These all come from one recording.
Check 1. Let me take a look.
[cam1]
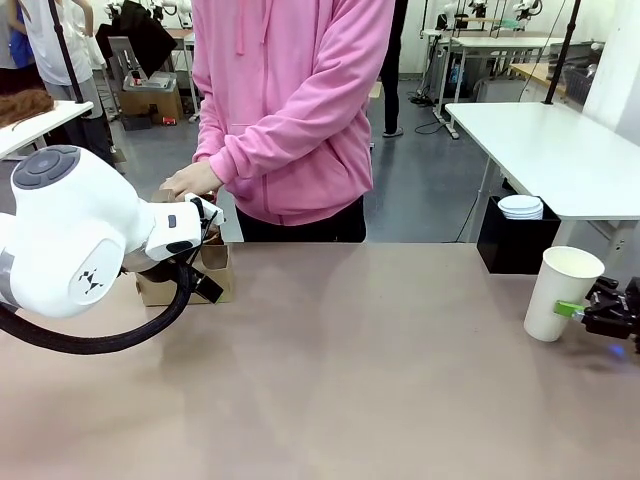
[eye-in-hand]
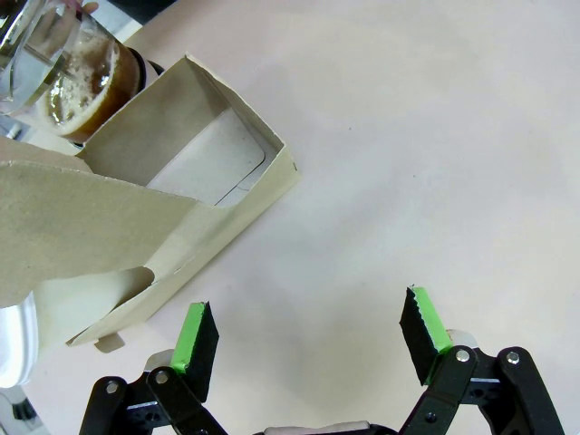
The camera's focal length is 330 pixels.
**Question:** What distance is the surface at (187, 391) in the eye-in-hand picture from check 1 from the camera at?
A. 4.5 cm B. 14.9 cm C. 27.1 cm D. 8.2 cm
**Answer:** D

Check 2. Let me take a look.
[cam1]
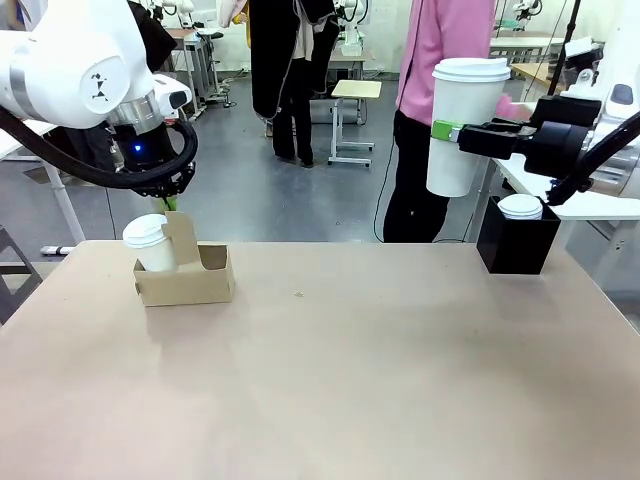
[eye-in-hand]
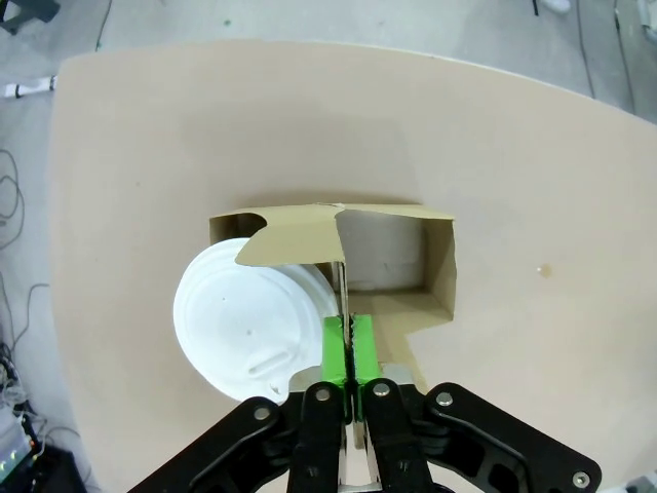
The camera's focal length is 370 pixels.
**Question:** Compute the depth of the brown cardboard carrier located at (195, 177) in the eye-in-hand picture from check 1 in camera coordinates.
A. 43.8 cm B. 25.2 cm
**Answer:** B

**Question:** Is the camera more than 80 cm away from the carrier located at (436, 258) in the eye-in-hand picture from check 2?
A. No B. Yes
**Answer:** A

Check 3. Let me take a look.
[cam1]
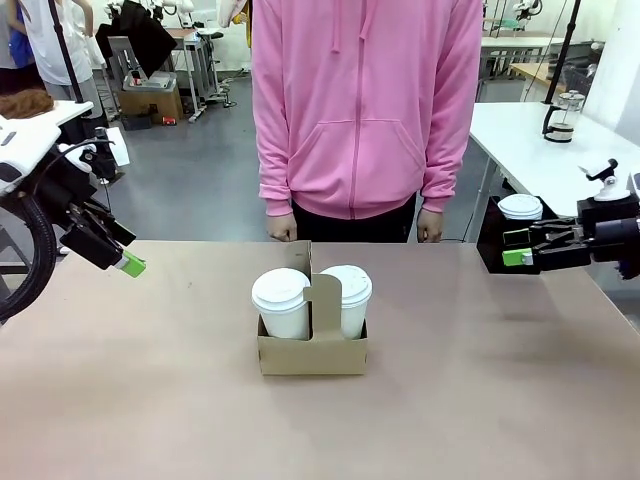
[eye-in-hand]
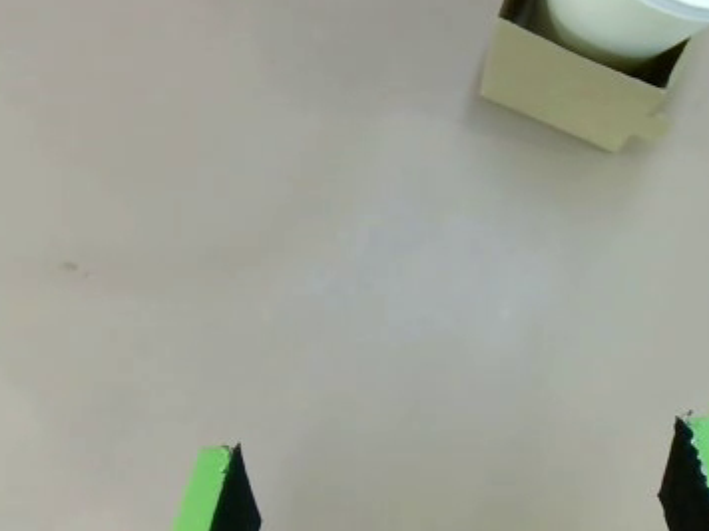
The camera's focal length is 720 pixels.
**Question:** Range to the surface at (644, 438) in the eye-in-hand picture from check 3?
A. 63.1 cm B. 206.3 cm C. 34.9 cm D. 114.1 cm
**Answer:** C

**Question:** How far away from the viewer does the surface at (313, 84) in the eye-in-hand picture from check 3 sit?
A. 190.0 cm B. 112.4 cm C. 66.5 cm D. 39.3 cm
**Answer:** D

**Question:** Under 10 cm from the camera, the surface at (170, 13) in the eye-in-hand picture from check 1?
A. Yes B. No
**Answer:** B

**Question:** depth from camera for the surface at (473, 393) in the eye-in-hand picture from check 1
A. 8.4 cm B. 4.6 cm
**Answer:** A

